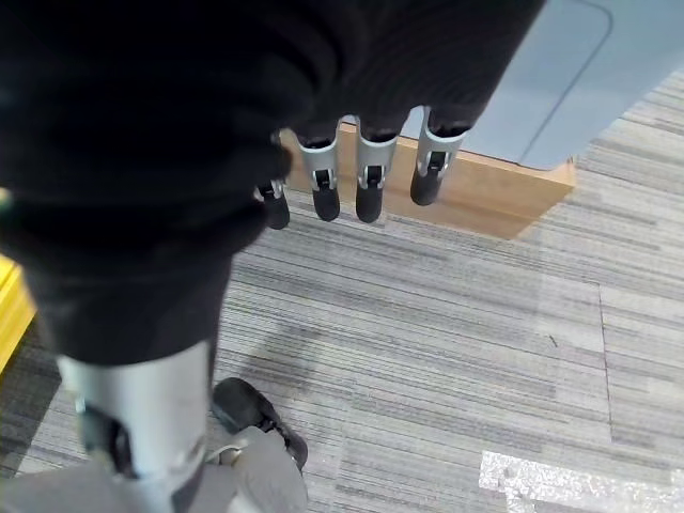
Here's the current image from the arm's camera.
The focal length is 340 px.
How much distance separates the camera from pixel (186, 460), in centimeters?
7.4 centimeters
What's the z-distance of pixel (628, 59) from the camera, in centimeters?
33.8 centimeters
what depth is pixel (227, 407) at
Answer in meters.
0.465 meters
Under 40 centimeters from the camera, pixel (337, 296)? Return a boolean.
false
